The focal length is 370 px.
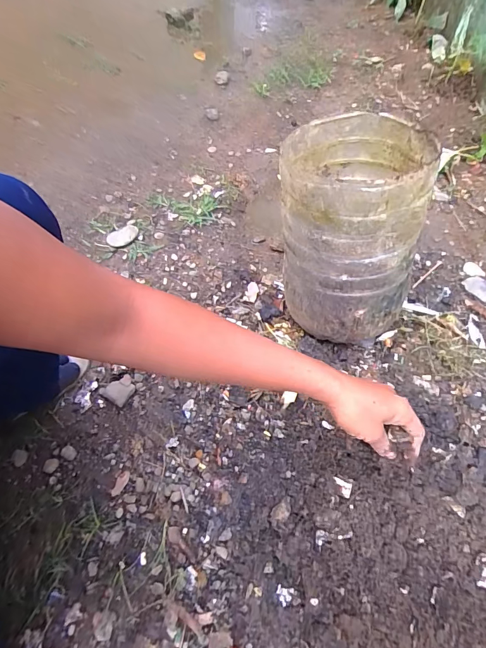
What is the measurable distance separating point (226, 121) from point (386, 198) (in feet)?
2.616

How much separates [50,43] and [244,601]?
69.09 inches

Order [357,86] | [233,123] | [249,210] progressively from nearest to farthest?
1. [249,210]
2. [233,123]
3. [357,86]

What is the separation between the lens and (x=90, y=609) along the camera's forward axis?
0.435m

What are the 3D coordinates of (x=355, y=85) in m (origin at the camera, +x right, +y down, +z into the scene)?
(0.355, -0.751, 1.161)

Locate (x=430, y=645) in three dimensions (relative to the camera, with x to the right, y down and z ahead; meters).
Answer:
(0.203, 0.348, 0.401)

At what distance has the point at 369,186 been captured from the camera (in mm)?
388

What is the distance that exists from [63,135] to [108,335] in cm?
95.3

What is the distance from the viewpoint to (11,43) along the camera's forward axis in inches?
52.69

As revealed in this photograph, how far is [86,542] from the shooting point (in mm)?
466

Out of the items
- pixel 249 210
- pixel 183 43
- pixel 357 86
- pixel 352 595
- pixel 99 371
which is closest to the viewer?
pixel 352 595

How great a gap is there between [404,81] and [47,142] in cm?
109.3

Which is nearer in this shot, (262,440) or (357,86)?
(262,440)

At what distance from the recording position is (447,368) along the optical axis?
1.867 ft

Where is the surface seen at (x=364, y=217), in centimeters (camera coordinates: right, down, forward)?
(13.7, -12.0, 41.5)

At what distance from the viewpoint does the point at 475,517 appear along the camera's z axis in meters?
0.461

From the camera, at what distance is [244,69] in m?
1.216

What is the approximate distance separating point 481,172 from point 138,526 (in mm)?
1071

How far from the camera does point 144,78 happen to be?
1.181 m

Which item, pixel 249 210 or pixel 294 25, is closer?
pixel 249 210

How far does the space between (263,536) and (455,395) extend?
0.338 metres

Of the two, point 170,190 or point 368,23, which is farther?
point 368,23

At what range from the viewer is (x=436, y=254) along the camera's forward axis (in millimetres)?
757
